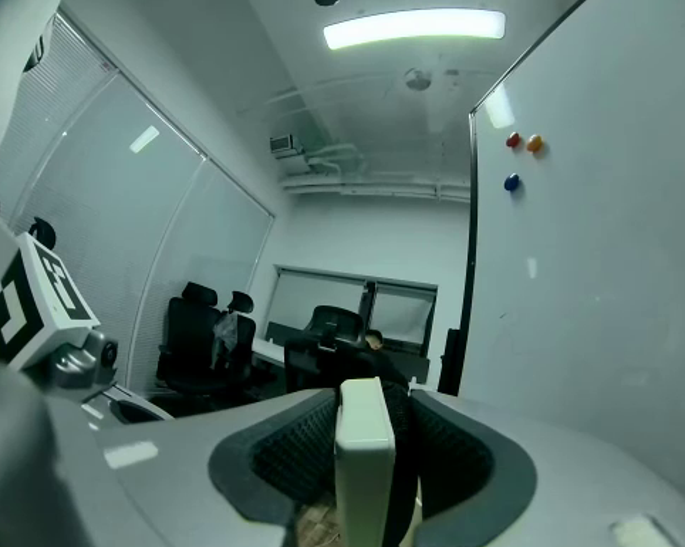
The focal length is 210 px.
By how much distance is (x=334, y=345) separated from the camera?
104.7cm

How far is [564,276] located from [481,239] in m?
0.177

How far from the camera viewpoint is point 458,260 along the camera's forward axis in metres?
2.119

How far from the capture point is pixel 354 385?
0.104m

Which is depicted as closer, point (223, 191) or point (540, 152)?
point (540, 152)

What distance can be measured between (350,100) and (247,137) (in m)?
1.218

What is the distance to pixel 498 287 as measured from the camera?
0.253 m

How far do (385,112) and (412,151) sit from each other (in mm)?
583

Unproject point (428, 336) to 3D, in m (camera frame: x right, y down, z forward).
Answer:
(0.909, 0.669, 2.095)

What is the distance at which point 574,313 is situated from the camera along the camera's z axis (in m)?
0.131

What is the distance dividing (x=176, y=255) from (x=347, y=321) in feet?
5.786

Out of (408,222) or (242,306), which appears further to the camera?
(408,222)

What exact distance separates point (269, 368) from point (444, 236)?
2447 mm

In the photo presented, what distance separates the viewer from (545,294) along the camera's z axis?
0.173m

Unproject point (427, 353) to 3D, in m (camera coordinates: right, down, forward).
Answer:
(0.857, 0.822, 1.990)

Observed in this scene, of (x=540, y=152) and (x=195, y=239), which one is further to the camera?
(x=195, y=239)

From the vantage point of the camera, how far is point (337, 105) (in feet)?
7.026

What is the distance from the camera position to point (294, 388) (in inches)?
43.96

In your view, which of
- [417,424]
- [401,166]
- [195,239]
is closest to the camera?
[417,424]

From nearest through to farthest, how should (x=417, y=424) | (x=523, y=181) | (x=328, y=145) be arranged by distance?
(x=417, y=424) < (x=523, y=181) < (x=328, y=145)

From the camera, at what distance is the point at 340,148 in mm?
2479

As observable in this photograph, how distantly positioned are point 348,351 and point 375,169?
2279mm

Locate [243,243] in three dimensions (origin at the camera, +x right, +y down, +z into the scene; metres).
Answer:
(-1.188, -0.361, 2.508)
